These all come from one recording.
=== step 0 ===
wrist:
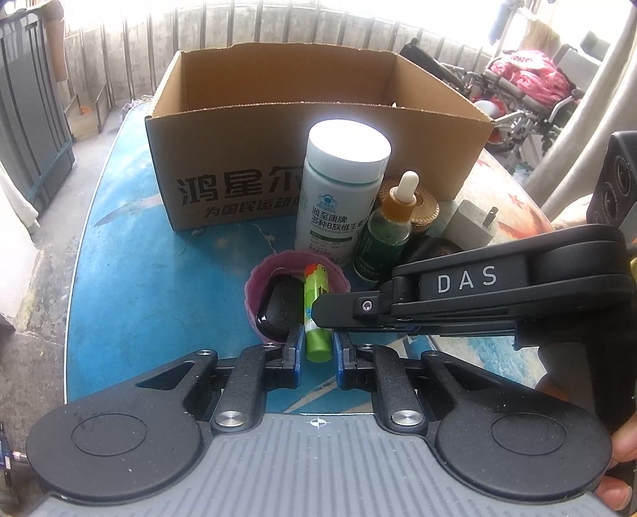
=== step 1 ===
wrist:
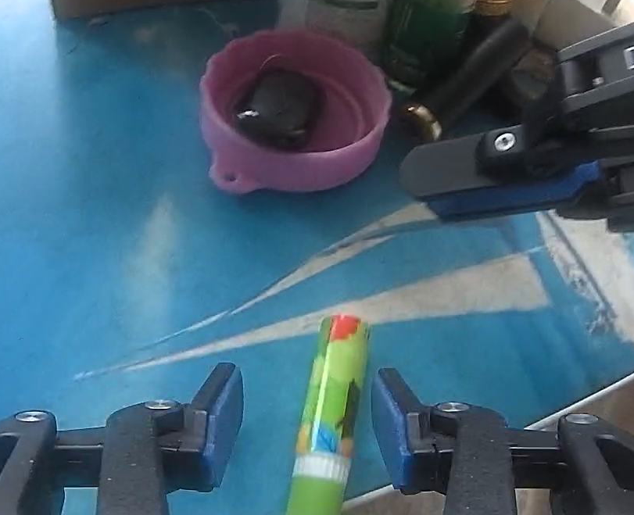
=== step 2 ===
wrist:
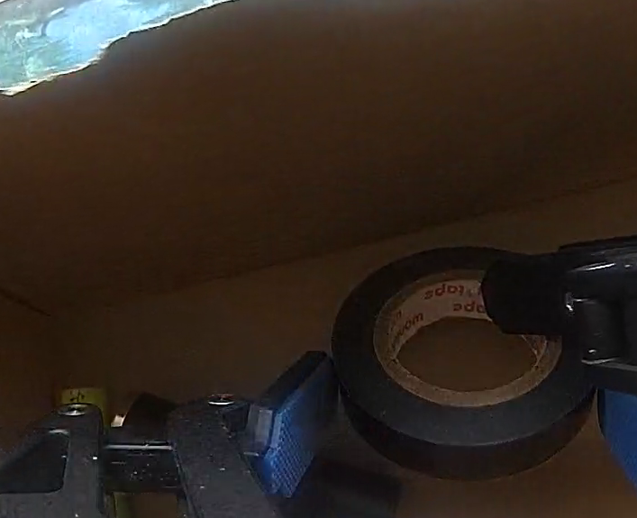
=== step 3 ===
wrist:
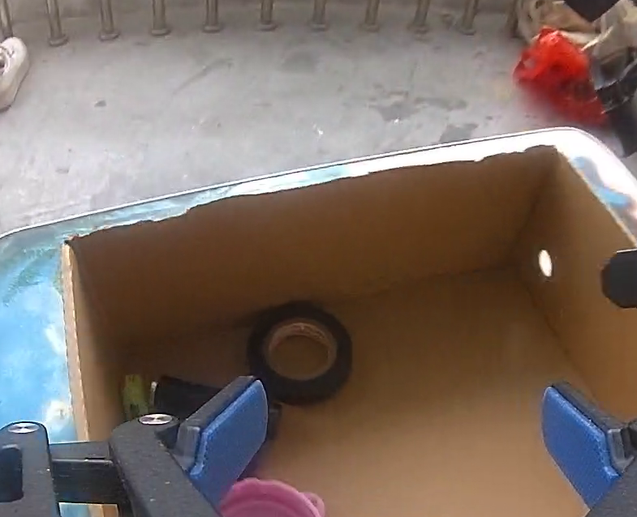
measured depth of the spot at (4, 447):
3.4 in
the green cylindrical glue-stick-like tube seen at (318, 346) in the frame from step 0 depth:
5.4 in
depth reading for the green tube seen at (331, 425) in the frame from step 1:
5.7 in
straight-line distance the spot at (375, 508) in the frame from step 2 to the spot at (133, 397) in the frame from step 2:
2.7 in
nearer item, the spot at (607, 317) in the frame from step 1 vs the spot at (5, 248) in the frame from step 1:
the spot at (5, 248) in the frame from step 1
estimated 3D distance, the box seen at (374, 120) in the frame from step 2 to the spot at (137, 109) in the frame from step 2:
1.8 in
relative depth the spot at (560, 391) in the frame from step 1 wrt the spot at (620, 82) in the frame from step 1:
3.0 in
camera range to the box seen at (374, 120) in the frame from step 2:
5.0 in
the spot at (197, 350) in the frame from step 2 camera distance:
7.2 in
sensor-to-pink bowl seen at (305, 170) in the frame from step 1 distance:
7.5 in
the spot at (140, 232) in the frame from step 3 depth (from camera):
11.8 in
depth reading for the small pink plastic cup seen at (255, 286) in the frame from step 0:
7.4 in
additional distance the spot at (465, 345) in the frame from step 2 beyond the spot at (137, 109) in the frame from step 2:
2.0 in
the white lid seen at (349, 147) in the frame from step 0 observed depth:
6.2 in
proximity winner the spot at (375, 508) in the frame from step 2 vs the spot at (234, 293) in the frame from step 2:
the spot at (375, 508) in the frame from step 2
